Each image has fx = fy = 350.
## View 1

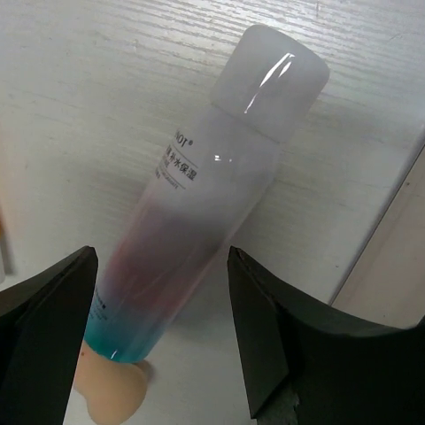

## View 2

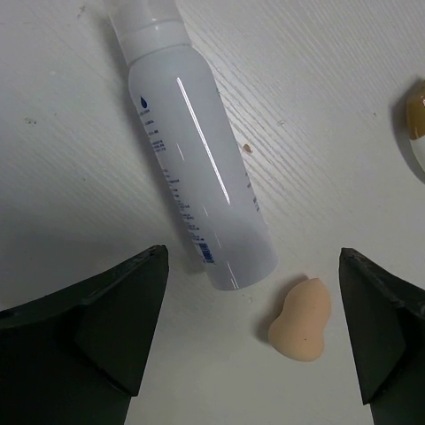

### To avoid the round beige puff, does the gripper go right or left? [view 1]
right

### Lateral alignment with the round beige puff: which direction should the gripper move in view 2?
right

